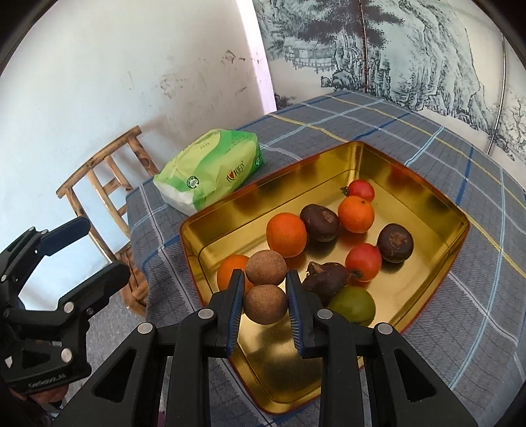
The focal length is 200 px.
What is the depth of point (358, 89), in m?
0.571
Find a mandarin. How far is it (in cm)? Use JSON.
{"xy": [234, 261], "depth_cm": 16.2}
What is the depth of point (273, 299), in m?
0.104
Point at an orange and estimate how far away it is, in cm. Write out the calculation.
Location: (285, 229)
Opposite edges: (282, 212), (291, 257)
Span in pixels = √((291 − 282)² + (257 − 212)²) = 46 px
Real span ≈ 4.0 cm
Depth = focal length × real span / span in pixels = 200 × 4.0 / 46 = 17.4 cm
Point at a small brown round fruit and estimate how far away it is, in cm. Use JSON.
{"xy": [265, 306], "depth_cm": 10.2}
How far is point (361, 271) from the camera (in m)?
0.146
